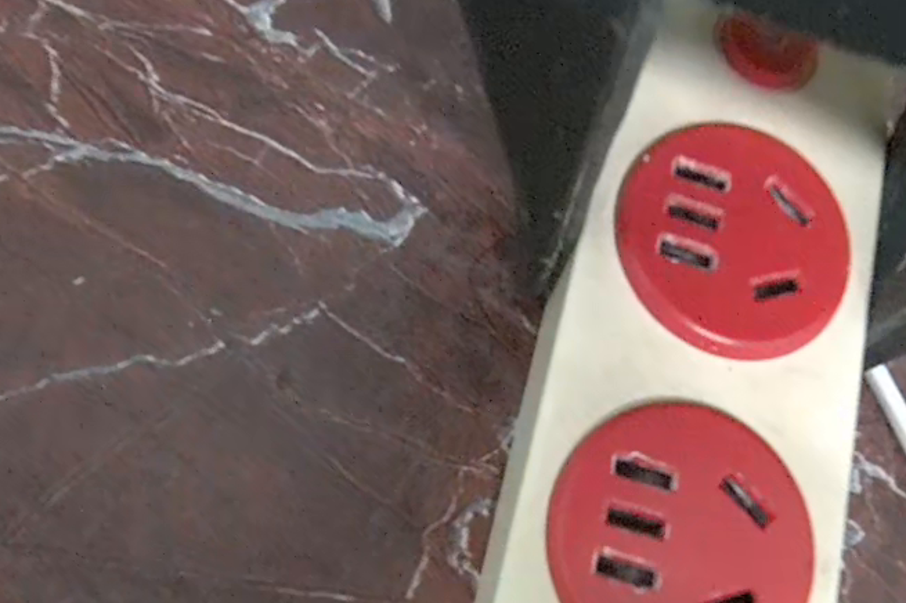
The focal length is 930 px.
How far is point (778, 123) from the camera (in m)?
0.142
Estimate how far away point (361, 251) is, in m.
0.161
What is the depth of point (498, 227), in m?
0.168
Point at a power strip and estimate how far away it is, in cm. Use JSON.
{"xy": [682, 286], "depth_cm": 12.9}
